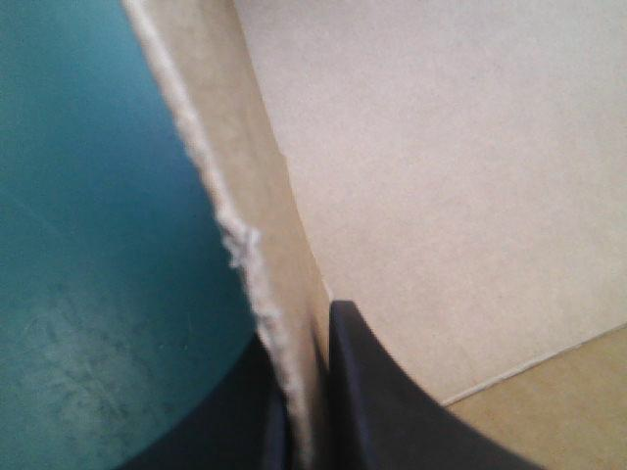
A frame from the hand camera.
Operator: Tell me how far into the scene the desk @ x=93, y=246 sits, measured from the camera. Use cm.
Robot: around 19.1 cm
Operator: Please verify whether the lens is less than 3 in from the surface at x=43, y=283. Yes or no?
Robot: no
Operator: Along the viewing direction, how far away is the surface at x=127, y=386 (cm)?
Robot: around 19.7 cm
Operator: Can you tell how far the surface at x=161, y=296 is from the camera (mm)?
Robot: around 195 mm
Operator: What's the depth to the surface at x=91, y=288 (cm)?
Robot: around 19.2 cm
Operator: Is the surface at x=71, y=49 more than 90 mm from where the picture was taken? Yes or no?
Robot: yes
